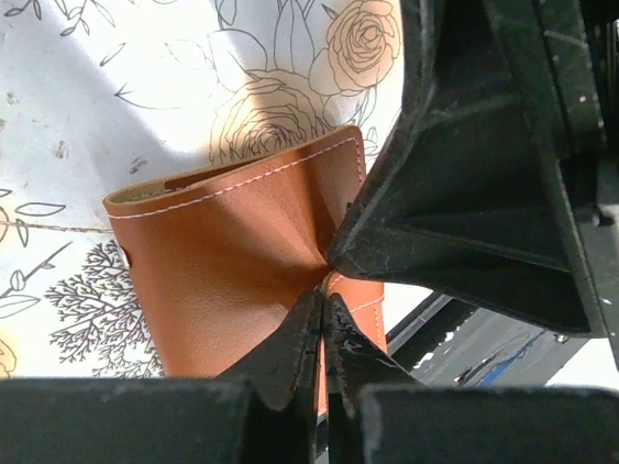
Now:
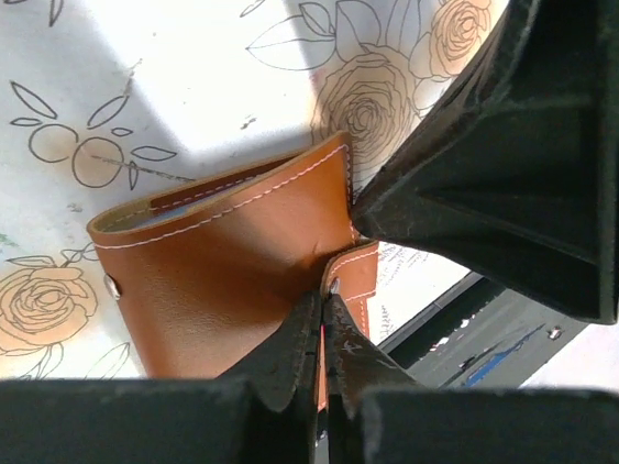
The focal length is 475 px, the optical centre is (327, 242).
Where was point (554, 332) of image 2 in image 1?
[561, 336]
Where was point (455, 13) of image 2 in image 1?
[352, 24]
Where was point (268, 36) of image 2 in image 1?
[137, 80]
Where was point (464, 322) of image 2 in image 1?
[448, 335]
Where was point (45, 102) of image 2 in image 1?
out of view
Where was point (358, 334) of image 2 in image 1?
on the gripper
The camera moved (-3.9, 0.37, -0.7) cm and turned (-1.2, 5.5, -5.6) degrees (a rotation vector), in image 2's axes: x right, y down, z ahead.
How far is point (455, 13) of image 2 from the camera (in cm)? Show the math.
Match in image 1: (352, 24)
Lens distortion: small
Without the rotation = (352, 24) rotated by (1.2, -5.5, 5.6) degrees = (328, 14)
Parallax in x = 328 − 455 = -127 px
Pixels from centre = 328 − 327 = 1 px
Depth = (focal length × move right − pixels from centre × move ahead) ÷ parallax = (475 × (-3.9) − 1 × (-0.7)) ÷ (-127) = (-1852.5 − (-0.7)) ÷ (-127) = -1851.8 ÷ (-127) = 14.6 cm
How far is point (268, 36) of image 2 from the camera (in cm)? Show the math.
Match in image 1: (137, 80)
Lens distortion: small
Without the rotation = (137, 80) rotated by (1.2, -5.5, 5.6) degrees = (99, 40)
Parallax in x = 99 − 268 = -169 px
Pixels from centre = 99 − 327 = -228 px
Depth = (focal length × move right − pixels from centre × move ahead) ÷ parallax = (475 × (-3.9) − (-228) × (-0.7)) ÷ (-169) = (-1852.5 − 159.6) ÷ (-169) = -2012.1 ÷ (-169) = 11.9 cm
